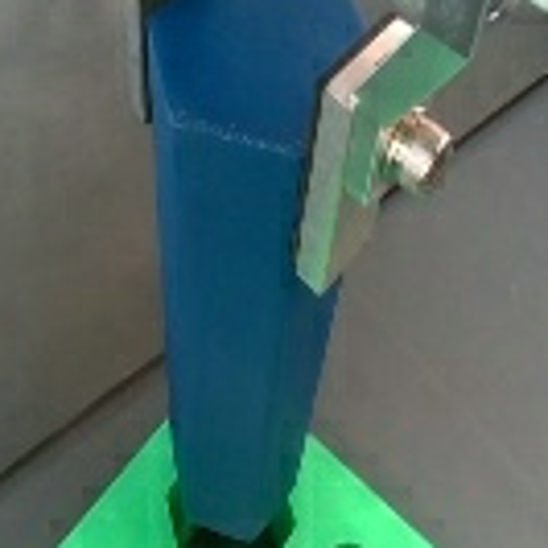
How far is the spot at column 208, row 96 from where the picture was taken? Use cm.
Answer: The distance between the lens and the spot at column 208, row 96 is 12.8 cm.
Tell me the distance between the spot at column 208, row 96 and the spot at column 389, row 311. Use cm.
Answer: The distance separating the spot at column 208, row 96 and the spot at column 389, row 311 is roughly 28.0 cm.
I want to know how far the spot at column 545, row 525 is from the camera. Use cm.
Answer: The picture puts the spot at column 545, row 525 at a depth of 32.5 cm.
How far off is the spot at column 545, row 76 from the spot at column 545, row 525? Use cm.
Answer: The estimated distance from the spot at column 545, row 76 to the spot at column 545, row 525 is 28.7 cm.
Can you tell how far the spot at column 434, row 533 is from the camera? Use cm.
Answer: The distance between the lens and the spot at column 434, row 533 is 31.9 cm.
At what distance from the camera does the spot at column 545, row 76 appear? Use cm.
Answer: The estimated depth of the spot at column 545, row 76 from the camera is 51.4 cm.
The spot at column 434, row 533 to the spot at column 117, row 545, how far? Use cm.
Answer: distance from the spot at column 434, row 533 to the spot at column 117, row 545 is roughly 15.5 cm
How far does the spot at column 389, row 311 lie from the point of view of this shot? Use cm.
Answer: The spot at column 389, row 311 is at a depth of 39.3 cm.
